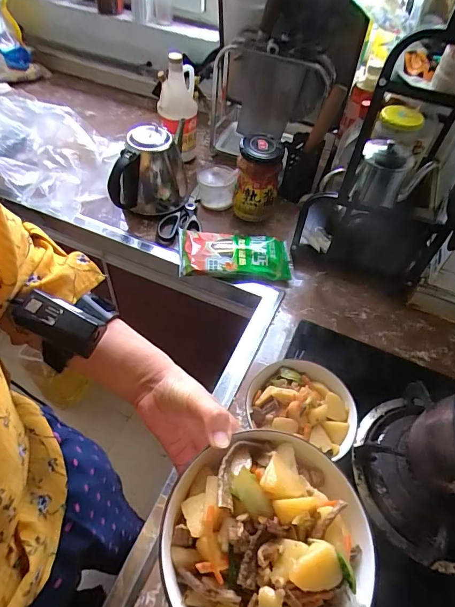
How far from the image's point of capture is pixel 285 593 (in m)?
0.238

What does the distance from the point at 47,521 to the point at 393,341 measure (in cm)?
55.5

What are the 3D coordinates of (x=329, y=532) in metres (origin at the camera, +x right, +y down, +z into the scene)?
(0.071, 0.159, 0.267)

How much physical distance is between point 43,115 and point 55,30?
0.487 m

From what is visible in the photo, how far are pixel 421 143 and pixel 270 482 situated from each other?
0.800 meters

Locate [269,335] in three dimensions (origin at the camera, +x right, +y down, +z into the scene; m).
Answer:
(0.070, 0.054, 0.641)

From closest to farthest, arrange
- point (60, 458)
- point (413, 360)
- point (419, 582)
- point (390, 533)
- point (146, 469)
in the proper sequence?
point (60, 458) → point (390, 533) → point (419, 582) → point (413, 360) → point (146, 469)

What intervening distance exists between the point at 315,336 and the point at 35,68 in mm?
1122

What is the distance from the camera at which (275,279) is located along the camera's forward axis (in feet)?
2.333

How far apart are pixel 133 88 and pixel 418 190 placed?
843 mm

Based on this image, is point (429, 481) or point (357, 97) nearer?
point (429, 481)

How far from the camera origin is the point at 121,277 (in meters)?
0.862

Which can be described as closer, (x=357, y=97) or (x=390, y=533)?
(x=390, y=533)

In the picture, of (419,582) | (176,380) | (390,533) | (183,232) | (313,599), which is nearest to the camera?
(313,599)

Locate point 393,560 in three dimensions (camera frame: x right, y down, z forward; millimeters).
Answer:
(240, 373, 557)

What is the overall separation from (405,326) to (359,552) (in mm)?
471

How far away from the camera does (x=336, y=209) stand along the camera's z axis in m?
0.757

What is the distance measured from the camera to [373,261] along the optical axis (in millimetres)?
689

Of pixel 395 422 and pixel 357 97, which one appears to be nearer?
pixel 395 422

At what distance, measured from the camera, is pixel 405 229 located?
63.1 cm

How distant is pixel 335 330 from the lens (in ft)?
2.144

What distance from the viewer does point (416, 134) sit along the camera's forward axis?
795 mm

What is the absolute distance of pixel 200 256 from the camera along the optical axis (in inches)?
27.53
